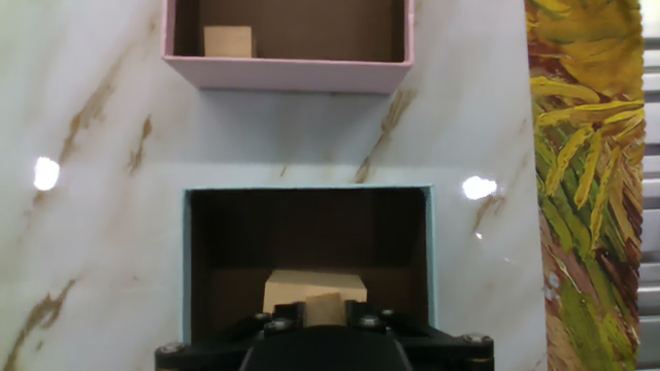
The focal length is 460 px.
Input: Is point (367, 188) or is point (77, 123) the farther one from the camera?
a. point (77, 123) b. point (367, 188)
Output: a
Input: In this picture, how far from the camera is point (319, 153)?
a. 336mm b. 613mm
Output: a
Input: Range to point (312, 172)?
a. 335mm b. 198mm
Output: a
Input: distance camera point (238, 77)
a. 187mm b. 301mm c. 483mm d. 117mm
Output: b
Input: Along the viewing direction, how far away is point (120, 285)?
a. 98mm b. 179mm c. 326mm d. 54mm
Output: c
